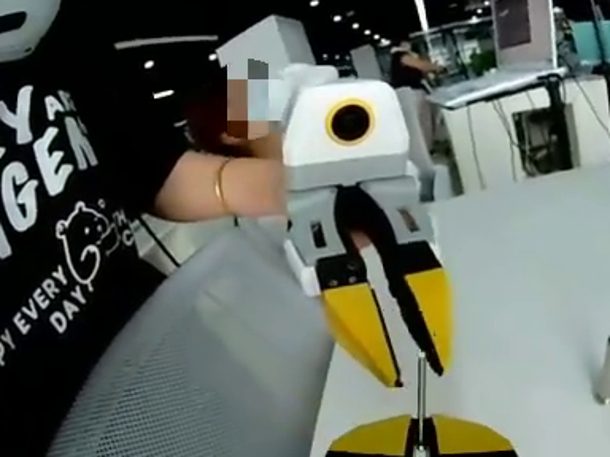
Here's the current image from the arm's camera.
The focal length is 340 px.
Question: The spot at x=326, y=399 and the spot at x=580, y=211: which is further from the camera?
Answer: spot at x=580, y=211

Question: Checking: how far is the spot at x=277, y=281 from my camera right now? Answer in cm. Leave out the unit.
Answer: 35.6

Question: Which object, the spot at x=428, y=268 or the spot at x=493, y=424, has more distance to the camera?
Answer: spot at x=493, y=424

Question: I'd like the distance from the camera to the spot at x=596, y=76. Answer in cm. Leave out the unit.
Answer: 125.4

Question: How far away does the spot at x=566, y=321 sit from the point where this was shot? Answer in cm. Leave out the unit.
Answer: 21.3

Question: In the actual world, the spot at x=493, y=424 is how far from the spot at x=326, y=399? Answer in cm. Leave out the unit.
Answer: 14.8

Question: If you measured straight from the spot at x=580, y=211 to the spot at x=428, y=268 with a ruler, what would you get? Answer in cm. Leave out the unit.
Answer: 36.2

